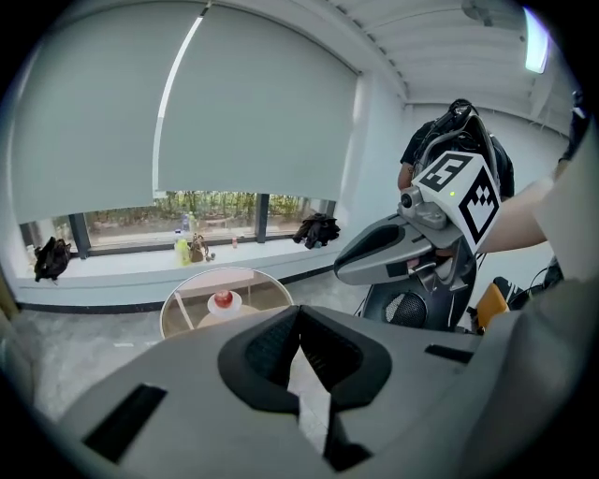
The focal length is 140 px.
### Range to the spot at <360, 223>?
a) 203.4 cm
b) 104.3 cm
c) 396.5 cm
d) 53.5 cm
a)

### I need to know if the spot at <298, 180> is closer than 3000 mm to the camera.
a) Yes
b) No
a)

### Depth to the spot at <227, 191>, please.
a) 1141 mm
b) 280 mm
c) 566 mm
a)

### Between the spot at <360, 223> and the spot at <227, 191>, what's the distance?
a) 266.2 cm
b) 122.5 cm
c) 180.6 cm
c)

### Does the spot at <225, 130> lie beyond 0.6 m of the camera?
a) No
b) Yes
b)

